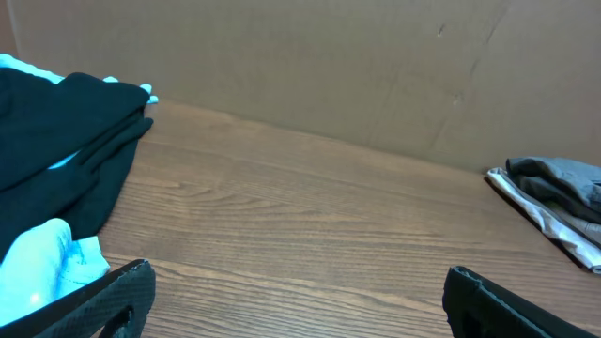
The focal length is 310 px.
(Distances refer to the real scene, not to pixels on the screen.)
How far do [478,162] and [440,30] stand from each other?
0.327 meters

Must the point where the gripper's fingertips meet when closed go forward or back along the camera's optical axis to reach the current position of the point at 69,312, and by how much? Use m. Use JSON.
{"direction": "back", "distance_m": 0.033}

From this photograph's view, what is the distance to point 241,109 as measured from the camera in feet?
1.974

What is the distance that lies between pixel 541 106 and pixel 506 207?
239 mm

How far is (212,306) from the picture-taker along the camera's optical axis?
0.846 ft

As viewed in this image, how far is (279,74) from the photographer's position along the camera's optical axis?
56.8 cm

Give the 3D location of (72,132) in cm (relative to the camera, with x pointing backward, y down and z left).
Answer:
(-36.8, -4.5, 27.9)

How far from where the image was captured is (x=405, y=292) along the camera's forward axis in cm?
33.0

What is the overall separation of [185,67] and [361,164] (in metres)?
0.367

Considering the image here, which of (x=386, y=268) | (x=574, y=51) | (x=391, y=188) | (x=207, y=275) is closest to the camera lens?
(x=207, y=275)

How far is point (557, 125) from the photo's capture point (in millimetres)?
662

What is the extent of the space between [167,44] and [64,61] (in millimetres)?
192

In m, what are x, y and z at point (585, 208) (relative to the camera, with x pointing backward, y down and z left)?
(-0.490, 0.063, -0.461)

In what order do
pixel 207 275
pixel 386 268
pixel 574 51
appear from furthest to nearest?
pixel 574 51, pixel 386 268, pixel 207 275

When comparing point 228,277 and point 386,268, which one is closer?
point 228,277

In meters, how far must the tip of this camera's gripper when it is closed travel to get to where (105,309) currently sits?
0.051

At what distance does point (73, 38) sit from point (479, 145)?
82.5cm

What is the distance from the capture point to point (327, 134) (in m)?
0.641

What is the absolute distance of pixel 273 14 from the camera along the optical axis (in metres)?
0.512

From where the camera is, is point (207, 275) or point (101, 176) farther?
point (101, 176)

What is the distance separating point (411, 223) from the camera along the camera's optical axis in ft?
1.464

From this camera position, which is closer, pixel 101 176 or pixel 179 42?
pixel 101 176

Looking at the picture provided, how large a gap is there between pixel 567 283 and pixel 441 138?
336mm

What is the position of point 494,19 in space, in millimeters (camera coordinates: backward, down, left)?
(-536, -268, -342)

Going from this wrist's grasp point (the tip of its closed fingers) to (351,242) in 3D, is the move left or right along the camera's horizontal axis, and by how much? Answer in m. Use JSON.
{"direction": "right", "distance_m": 0.062}

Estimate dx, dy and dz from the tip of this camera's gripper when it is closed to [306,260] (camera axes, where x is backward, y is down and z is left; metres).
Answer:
(-0.235, 0.064, -0.006)

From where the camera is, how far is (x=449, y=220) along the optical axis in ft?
1.584
